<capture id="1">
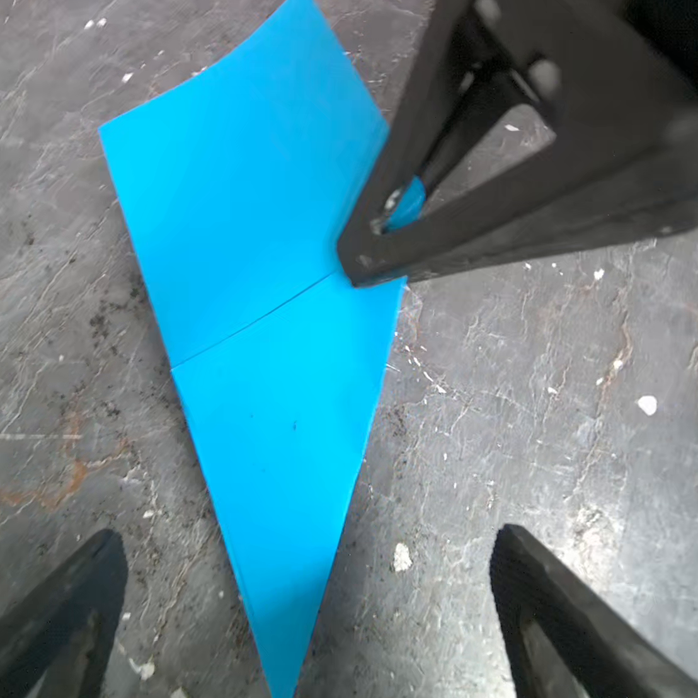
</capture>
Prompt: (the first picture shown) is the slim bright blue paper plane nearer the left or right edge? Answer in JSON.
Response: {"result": "left"}

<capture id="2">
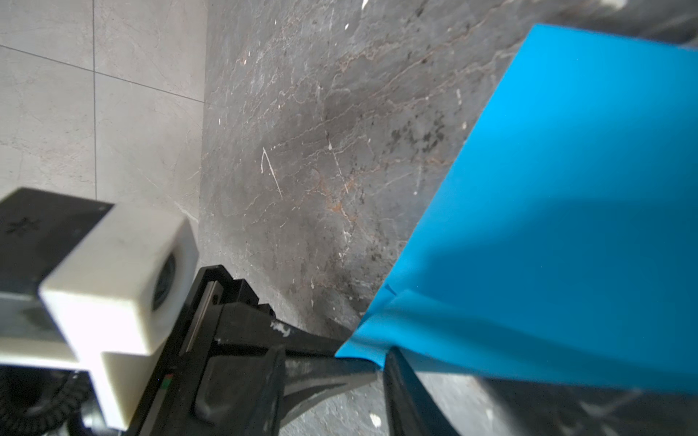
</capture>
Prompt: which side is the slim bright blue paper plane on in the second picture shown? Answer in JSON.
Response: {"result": "right"}

